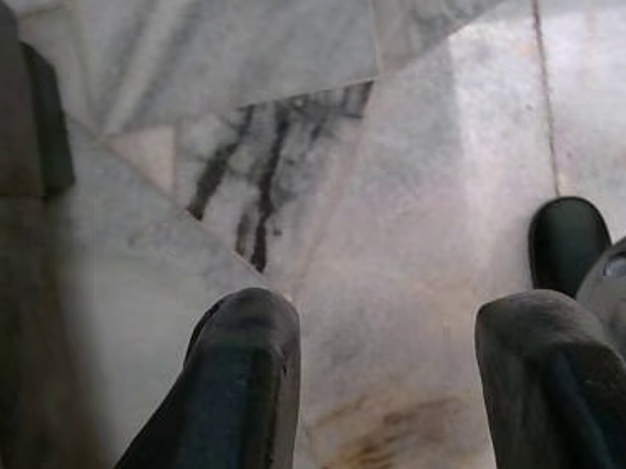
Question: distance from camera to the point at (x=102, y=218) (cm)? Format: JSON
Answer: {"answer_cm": 66.3}

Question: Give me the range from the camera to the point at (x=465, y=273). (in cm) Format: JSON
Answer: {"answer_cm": 59.7}

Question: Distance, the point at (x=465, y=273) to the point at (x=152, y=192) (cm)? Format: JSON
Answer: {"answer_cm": 30.3}

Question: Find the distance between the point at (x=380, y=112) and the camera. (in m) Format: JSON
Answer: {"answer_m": 0.608}

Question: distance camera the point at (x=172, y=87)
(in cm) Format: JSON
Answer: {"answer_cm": 64.4}

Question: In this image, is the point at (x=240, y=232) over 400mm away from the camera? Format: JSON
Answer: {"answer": true}

